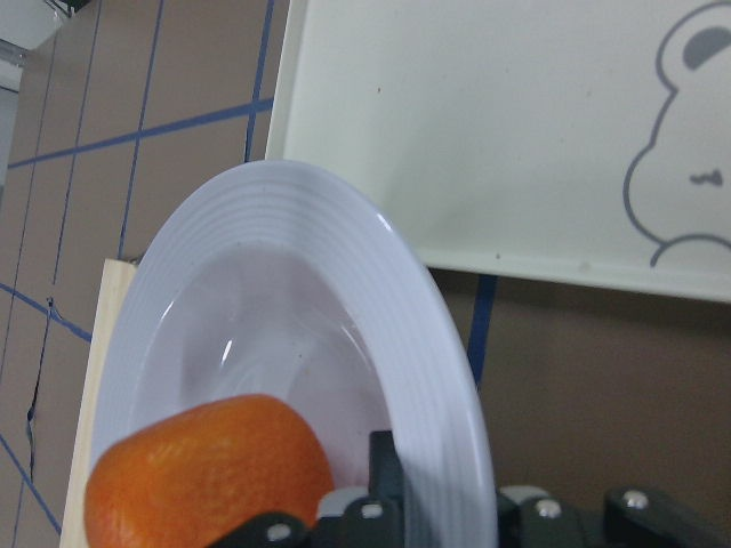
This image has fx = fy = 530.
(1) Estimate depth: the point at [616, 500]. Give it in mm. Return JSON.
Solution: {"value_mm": 111}
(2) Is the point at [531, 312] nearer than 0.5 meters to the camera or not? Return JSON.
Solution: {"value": true}
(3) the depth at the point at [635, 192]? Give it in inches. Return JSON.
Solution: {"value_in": 8.1}
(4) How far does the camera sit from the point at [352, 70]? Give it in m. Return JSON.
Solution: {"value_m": 0.332}
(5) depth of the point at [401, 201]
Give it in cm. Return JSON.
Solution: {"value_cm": 29.2}
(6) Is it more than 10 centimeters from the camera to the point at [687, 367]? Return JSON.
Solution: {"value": true}
